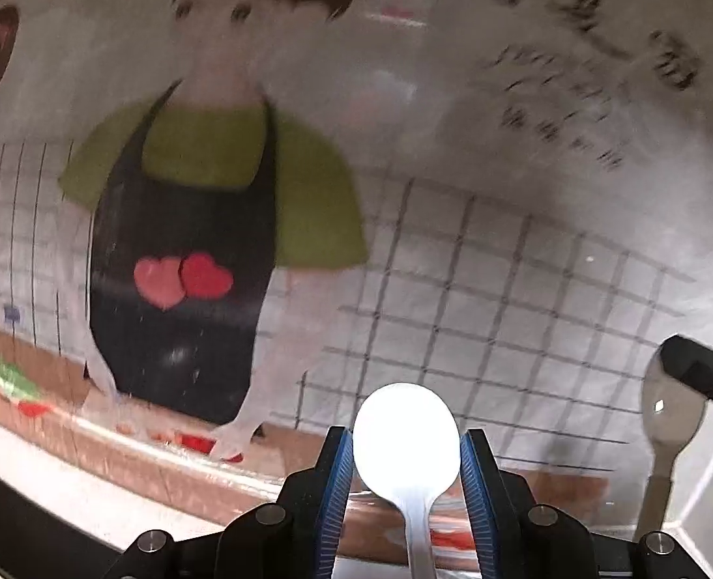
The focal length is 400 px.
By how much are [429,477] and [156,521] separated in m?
0.303

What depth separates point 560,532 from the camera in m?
0.059

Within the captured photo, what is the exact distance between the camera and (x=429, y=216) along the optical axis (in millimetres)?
253

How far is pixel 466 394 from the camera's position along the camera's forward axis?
274mm

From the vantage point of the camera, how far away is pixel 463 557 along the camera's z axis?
28.9 centimetres

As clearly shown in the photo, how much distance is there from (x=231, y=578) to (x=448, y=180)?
24.2 centimetres

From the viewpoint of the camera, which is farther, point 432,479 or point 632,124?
point 632,124

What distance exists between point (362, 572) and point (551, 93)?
402 millimetres

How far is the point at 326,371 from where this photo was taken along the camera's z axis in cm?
27.9

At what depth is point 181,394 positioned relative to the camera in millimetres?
294

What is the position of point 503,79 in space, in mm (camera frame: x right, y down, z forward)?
(93, -144, 229)

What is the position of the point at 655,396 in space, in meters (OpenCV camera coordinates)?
(0.127, 0.043, 0.132)

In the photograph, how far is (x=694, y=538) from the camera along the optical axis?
0.250 metres

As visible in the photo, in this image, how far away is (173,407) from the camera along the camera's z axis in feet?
0.973

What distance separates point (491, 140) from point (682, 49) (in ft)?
0.681

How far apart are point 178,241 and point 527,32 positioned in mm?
287

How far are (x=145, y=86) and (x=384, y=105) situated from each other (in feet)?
0.609

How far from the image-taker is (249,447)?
29.7 cm

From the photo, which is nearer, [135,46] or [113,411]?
[135,46]

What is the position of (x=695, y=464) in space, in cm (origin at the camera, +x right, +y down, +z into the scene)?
(34.5, 17.1, 27.0)

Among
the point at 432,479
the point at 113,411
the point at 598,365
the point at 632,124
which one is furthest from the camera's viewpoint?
the point at 113,411

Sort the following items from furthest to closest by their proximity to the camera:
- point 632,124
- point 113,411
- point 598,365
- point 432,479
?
point 113,411 > point 598,365 > point 632,124 > point 432,479
